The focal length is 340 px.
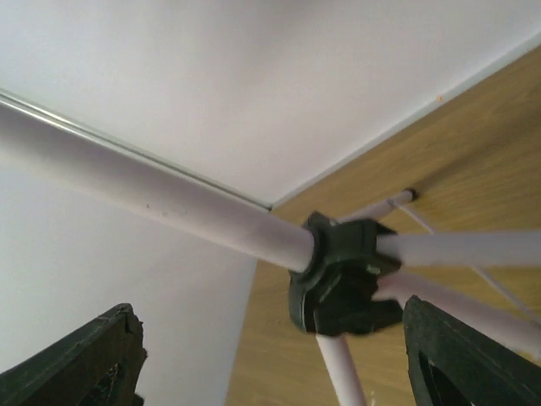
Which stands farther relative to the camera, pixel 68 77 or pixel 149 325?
pixel 149 325

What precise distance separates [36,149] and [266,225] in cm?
8.7

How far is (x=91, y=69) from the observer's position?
601 millimetres

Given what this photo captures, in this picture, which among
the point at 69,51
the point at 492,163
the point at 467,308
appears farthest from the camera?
the point at 69,51

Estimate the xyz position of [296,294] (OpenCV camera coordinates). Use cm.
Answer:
(1.2, 4.2, 15.4)

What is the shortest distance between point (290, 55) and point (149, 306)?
59.4 cm

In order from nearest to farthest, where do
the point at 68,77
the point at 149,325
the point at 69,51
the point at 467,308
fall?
1. the point at 467,308
2. the point at 69,51
3. the point at 68,77
4. the point at 149,325

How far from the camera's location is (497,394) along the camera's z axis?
0.057 m

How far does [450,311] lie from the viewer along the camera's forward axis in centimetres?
19.0

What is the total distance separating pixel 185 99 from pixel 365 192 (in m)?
0.363

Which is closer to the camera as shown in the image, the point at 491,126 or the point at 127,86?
the point at 491,126

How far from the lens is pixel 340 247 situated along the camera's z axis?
14.0 cm

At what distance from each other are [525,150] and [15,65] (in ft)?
2.680

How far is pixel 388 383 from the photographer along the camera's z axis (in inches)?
14.53

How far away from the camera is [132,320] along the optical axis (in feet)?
0.293

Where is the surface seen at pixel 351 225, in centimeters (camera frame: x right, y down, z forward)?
(3.4, 1.0, 14.2)

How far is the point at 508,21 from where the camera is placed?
1.246 ft

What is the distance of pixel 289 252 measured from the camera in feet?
0.480

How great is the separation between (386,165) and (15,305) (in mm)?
724

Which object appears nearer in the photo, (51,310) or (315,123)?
(315,123)

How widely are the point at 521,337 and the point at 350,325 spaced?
0.463ft

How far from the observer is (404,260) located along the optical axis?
136 millimetres

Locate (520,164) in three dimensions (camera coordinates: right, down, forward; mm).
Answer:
(248, -38, 331)
